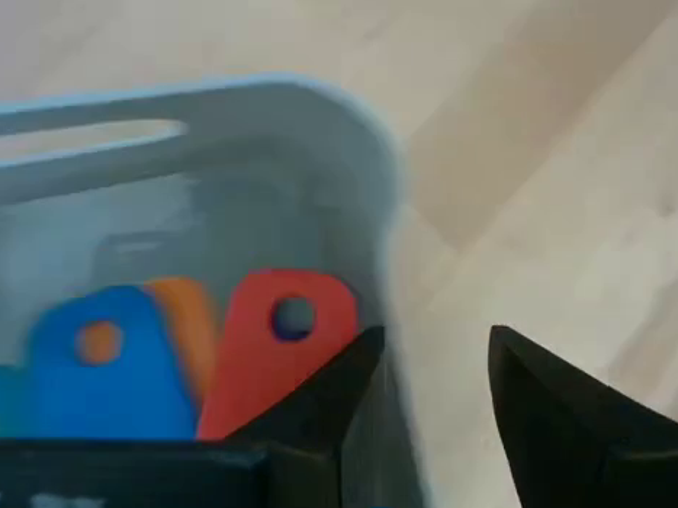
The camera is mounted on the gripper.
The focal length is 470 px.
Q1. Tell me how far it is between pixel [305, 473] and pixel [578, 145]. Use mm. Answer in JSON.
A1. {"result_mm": 196}

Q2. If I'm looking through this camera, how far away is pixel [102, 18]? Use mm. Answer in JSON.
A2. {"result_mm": 150}

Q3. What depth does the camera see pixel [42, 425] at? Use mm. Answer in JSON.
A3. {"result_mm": 112}

